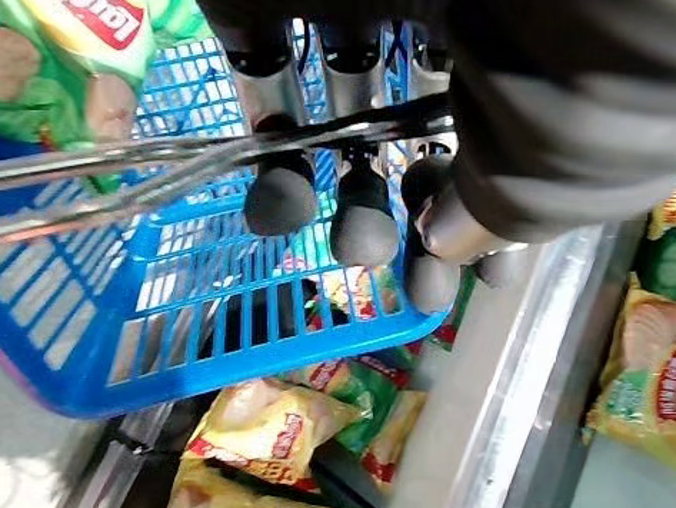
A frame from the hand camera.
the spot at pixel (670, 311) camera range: 18.5 inches
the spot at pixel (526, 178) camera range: 2.7 inches
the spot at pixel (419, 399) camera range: 23.0 inches
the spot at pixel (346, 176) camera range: 5.0 inches
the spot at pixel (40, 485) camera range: 27.9 inches
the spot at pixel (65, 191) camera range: 10.6 inches
